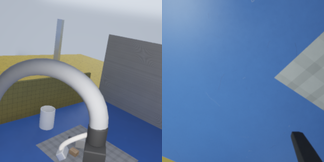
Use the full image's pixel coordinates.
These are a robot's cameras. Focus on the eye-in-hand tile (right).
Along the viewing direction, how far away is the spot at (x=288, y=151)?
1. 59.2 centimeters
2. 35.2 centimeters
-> 2
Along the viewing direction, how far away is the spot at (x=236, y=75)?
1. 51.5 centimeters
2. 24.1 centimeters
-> 2
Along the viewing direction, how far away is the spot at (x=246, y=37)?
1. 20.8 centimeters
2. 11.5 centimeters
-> 1
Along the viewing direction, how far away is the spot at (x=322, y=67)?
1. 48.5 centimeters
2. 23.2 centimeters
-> 2
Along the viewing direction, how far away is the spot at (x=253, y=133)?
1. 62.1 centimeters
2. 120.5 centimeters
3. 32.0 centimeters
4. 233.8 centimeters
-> 3
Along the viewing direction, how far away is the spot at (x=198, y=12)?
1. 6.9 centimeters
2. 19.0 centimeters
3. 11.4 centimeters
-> 2
